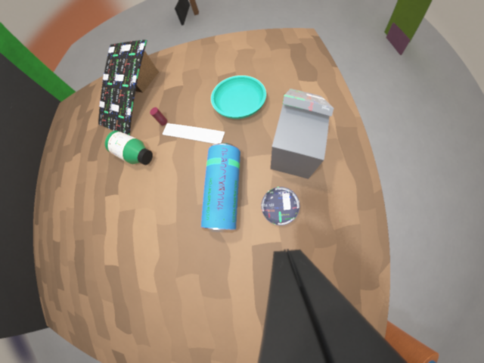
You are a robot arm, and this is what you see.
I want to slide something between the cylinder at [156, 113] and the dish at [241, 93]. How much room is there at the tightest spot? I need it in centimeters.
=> 10.6cm.
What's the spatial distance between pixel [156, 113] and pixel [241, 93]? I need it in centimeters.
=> 17.5cm.
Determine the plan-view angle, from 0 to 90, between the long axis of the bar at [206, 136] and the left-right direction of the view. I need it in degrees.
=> 16 deg.
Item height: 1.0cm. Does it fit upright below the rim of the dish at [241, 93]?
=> Yes.
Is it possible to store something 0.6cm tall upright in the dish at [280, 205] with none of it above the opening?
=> Yes.
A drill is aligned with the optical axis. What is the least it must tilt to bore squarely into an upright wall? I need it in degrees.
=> 74 deg.
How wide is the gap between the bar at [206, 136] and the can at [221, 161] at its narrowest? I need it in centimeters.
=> 1.9cm.
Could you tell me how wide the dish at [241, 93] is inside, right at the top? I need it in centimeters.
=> 9.8cm.
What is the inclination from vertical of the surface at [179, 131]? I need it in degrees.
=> 90 deg.
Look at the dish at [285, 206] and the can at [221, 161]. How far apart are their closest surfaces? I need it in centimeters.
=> 3.8cm.
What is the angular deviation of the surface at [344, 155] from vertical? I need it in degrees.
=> 90 deg.
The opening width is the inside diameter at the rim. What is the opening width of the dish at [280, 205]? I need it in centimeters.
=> 5.9cm.
